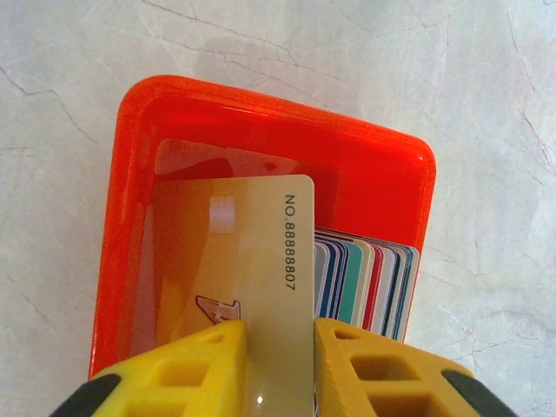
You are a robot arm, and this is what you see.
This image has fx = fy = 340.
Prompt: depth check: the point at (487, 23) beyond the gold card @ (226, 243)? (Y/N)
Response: Y

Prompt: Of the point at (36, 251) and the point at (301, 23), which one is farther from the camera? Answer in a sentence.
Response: The point at (301, 23) is further away.

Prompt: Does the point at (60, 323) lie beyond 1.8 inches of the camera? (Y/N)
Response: Y

